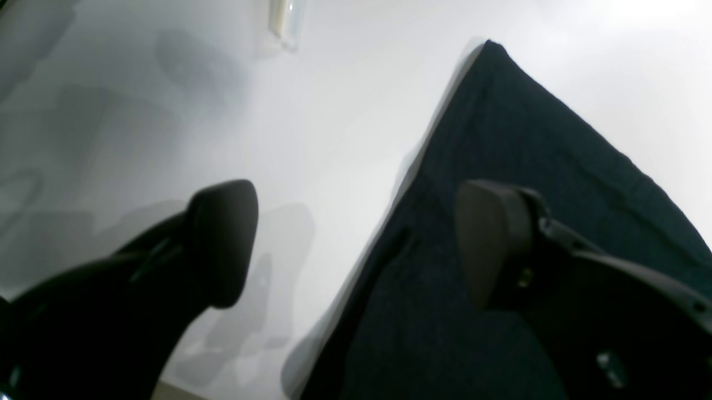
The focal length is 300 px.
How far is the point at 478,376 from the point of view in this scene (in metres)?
0.236

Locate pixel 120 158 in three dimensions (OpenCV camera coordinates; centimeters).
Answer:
(-14.9, -2.8, 18.5)

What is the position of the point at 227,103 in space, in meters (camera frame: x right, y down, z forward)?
(-0.090, -0.066, 0.201)

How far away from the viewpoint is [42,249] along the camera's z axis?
17.3 cm

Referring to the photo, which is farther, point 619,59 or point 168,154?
point 619,59

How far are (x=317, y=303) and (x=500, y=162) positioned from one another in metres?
0.184

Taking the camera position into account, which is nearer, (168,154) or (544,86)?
(168,154)

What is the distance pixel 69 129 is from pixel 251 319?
0.160 m

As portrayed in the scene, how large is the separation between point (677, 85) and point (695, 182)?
0.334ft

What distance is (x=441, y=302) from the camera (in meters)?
0.229

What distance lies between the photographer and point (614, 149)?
0.281 metres

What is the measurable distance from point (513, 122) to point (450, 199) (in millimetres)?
91

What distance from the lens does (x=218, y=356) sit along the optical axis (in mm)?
196

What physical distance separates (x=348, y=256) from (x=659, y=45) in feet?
1.239

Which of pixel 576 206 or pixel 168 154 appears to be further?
pixel 576 206

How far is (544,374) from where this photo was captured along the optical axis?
245 mm

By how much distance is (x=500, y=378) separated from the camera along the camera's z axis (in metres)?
0.240

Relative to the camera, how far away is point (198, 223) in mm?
72

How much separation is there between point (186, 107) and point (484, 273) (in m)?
0.202

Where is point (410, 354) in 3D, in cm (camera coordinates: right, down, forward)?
(3.6, 11.2, 22.3)

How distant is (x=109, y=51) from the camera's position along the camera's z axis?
18.6cm
